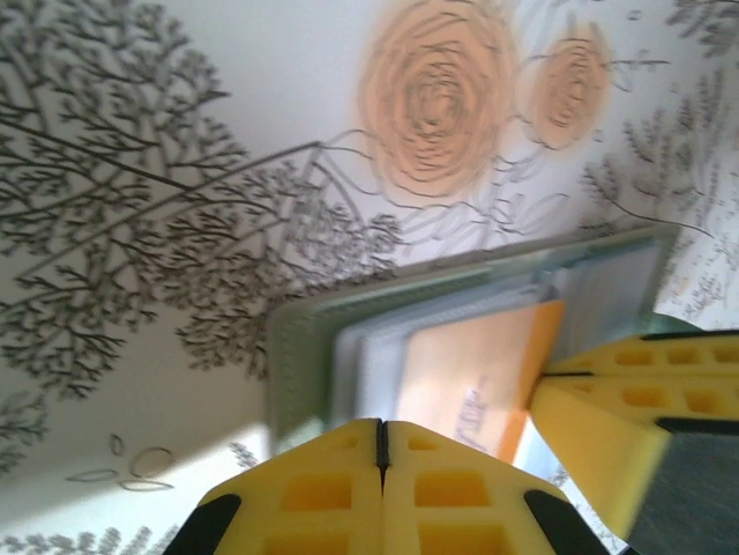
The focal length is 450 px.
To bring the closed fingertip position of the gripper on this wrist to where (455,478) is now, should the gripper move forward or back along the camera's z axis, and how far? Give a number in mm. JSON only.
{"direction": "back", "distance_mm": 24}

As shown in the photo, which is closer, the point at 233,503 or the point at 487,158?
the point at 233,503

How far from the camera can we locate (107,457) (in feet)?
0.26

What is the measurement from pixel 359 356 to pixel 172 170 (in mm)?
54

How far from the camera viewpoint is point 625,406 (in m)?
0.11

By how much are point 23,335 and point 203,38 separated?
5.1 cm

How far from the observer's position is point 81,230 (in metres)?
0.07

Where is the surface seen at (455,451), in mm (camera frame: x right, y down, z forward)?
(14, 29, 75)

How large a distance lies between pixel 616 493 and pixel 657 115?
0.11 m

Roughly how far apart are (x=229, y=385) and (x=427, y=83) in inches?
2.79

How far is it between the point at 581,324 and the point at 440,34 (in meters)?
0.11

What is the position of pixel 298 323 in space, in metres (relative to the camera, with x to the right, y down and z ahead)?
(-0.015, 0.009, 0.091)

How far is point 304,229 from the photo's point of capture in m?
0.09

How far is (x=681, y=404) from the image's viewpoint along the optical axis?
0.11 meters

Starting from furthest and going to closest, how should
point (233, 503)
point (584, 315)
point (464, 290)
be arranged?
point (584, 315)
point (464, 290)
point (233, 503)

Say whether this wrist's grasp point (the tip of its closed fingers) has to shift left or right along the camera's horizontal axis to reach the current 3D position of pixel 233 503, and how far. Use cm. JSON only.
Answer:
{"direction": "left", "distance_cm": 2.1}

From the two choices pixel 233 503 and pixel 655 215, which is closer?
pixel 233 503

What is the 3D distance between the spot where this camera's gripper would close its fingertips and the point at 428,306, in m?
0.03

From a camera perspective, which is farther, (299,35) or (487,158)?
(487,158)

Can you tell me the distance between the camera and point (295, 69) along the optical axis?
0.07 m

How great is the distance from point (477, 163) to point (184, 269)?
2.64 inches

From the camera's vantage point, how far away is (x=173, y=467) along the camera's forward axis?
0.291ft

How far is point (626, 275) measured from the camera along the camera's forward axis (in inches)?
6.26

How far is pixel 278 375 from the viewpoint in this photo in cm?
9.3

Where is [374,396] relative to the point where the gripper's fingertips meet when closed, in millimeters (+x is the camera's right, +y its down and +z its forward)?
(-2, -7, 13)

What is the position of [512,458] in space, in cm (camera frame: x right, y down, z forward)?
(4.7, 6.0, 15.0)

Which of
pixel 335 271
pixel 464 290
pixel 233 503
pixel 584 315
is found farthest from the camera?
pixel 584 315
